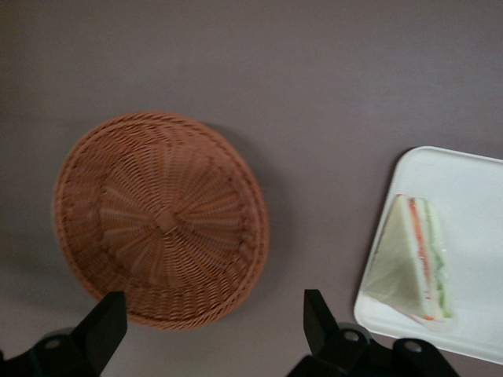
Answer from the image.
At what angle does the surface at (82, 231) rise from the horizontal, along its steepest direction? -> 60°
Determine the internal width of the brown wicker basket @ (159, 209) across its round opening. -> 27.2cm
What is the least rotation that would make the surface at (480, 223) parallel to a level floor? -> 0°
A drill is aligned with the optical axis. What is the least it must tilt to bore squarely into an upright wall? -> 76°
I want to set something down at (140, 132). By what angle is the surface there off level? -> 58°
